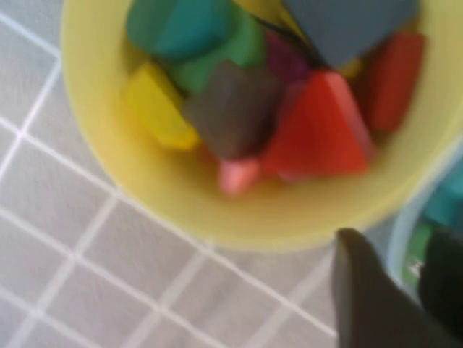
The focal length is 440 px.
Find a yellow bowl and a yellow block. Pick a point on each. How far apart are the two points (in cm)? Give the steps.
Yellow bowl: at (280, 217), depth ≈ 15.1 cm
Yellow block: at (152, 98), depth ≈ 14.5 cm
Gap across the image ≈ 5.9 cm
Depth gap = 15.1 - 14.5 = 0.6 cm
Straight-line distance = sqrt(gap across the image^2 + depth gap^2) = sqrt(5.9^2 + 0.6^2) = 5.9 cm
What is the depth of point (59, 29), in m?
0.177
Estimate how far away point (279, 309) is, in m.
0.205
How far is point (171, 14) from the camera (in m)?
0.139
